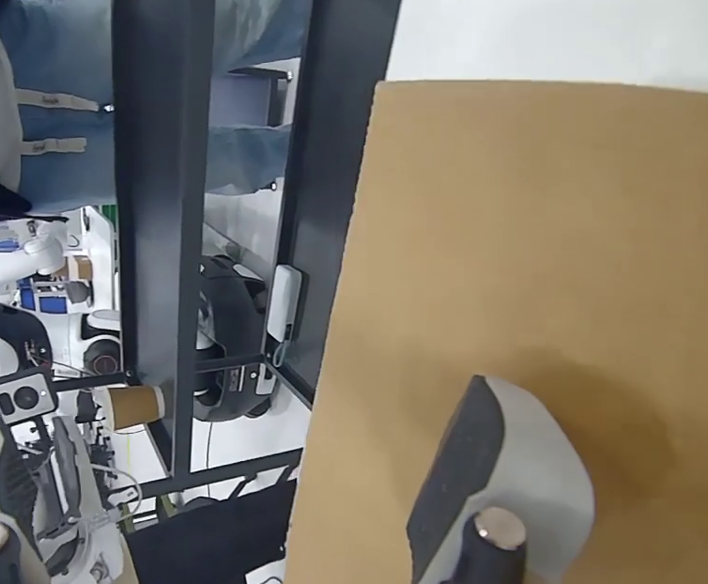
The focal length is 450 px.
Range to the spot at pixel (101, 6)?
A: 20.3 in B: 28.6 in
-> B
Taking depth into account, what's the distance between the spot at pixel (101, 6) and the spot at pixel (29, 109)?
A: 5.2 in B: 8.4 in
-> B
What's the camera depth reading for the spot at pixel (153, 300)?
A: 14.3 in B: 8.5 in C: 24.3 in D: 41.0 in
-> C
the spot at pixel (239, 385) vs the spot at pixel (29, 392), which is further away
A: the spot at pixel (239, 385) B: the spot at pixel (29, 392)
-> A
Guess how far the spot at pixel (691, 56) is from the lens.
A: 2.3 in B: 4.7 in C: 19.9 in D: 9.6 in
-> D
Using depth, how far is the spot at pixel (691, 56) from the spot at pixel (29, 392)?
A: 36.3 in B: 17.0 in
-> B
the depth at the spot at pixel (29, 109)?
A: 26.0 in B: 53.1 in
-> A
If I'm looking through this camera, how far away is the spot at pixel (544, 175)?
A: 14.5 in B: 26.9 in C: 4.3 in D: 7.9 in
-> C
